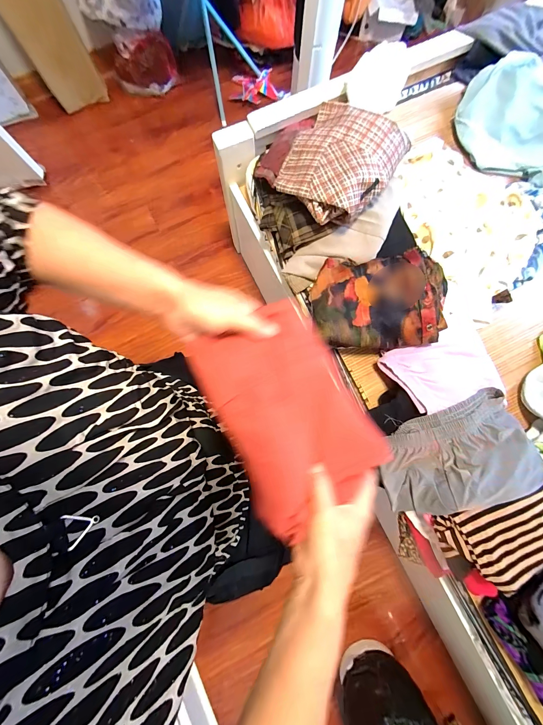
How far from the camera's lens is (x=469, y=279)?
65.4 cm

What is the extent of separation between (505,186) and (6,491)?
1.123m

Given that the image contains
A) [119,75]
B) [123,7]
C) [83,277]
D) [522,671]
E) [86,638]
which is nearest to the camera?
[86,638]

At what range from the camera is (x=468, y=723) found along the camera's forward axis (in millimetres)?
1017

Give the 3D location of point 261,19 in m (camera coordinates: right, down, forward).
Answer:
(-0.043, -1.413, 1.125)

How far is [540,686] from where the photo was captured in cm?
53.7

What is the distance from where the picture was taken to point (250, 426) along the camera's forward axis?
27.9cm

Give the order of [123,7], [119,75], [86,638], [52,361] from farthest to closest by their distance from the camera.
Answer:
[119,75] > [123,7] > [52,361] > [86,638]

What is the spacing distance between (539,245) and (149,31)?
163.6 cm

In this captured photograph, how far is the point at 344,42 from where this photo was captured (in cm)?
125.6

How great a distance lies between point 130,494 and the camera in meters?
0.241

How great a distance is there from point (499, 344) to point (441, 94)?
73.3cm

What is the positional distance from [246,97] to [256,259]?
788mm

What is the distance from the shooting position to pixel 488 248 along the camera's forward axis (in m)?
0.666

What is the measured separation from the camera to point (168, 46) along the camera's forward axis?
1145 mm

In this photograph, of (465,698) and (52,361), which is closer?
(52,361)

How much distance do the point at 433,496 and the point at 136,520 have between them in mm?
518

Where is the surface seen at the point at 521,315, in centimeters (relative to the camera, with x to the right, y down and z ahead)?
(63.6, -12.0, 69.6)

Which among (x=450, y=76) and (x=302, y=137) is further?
(x=450, y=76)

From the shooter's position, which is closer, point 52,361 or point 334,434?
point 52,361

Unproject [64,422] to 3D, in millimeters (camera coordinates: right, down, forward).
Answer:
(-166, 48, 219)

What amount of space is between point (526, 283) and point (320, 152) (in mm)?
607

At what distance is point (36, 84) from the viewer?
3.840 ft
